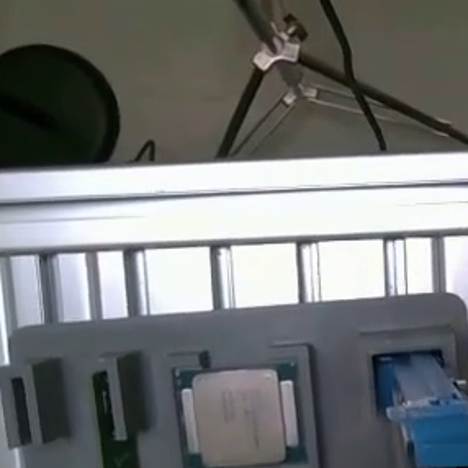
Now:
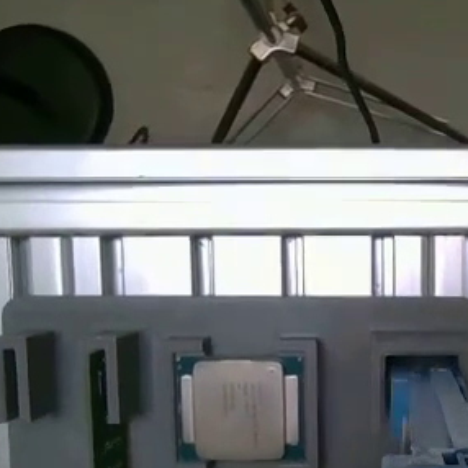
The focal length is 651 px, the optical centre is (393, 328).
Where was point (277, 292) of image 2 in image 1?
[291, 298]
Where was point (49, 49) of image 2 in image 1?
[55, 68]
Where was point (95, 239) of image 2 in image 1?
[119, 253]
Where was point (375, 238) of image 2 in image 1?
[386, 241]
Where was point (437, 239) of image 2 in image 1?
[446, 240]
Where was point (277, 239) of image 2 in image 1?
[292, 246]
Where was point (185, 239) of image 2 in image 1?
[205, 249]
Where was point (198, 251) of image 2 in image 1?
[217, 260]
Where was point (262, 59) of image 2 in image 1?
[265, 69]
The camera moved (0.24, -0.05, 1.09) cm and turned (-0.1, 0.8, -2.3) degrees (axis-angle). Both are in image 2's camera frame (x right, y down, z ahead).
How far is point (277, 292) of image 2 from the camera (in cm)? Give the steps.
In image 1: (291, 298)
Lens distortion: small
Corrected for the turn = (291, 298) rotated by (0.1, -0.8, 2.3) degrees = (283, 293)
Shift in x = 283 - 277 = 6 px, too small to triangulate
Estimated depth ≈ 28.2 cm
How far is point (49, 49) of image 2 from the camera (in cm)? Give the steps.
In image 1: (55, 68)
Lens distortion: small
Corrected for the turn = (55, 68) rotated by (0.1, -0.8, 2.3) degrees = (54, 51)
Shift in x = 54 - 49 = 5 px, too small to triangulate
Estimated depth ≈ 105.3 cm
